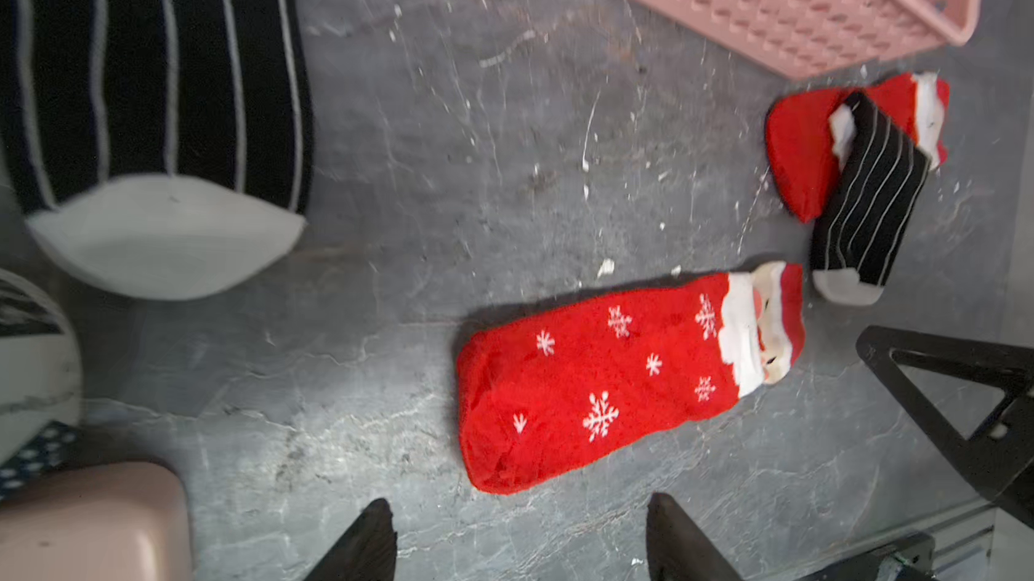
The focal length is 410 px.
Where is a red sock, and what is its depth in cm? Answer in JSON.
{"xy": [622, 365], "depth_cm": 21.5}
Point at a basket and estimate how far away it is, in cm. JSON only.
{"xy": [815, 6], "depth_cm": 20.2}
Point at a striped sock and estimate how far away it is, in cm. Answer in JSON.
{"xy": [860, 226], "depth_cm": 31.2}
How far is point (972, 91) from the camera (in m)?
0.42
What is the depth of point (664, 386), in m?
0.23
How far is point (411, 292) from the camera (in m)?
0.17
